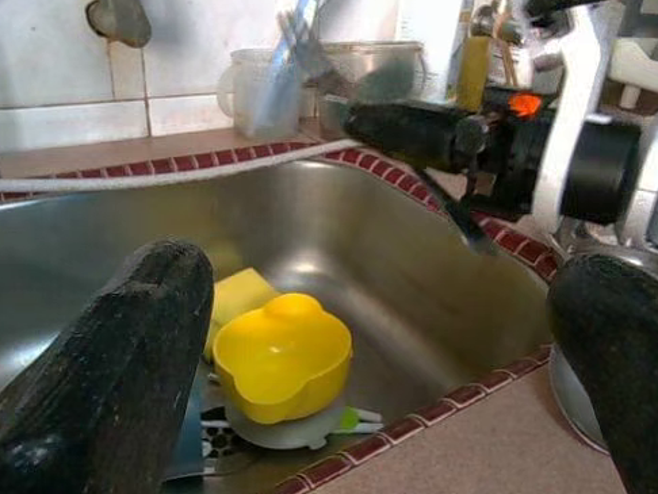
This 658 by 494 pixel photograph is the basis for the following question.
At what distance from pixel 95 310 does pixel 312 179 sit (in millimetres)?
473

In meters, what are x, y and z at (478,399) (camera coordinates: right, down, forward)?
(0.069, 0.071, 0.252)

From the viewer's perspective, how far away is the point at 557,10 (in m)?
0.191

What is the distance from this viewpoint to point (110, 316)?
7.2 cm

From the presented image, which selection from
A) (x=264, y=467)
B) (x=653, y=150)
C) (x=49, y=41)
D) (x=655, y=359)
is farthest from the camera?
(x=49, y=41)

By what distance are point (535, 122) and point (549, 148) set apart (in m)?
0.014

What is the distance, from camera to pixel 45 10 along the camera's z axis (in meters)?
0.441

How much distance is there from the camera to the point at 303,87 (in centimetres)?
53.6

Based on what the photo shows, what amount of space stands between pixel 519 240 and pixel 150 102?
360 mm

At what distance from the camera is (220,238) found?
1.730ft

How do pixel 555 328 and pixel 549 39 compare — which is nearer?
pixel 555 328

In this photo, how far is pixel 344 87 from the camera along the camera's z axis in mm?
523

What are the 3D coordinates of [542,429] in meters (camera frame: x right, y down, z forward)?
(0.094, 0.080, 0.238)

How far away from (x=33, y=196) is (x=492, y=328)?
0.369 metres

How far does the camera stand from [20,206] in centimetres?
41.8

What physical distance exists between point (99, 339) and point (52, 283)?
434 mm

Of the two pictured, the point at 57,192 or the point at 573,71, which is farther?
the point at 57,192

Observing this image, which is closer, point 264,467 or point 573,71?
point 573,71

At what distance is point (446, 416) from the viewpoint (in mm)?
242

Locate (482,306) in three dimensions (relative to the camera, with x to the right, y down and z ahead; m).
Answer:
(0.123, 0.047, 0.434)

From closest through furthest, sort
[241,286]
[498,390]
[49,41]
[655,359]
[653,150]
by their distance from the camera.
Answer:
1. [655,359]
2. [653,150]
3. [498,390]
4. [49,41]
5. [241,286]

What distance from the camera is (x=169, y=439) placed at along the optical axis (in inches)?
3.24

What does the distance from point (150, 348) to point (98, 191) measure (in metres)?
0.409
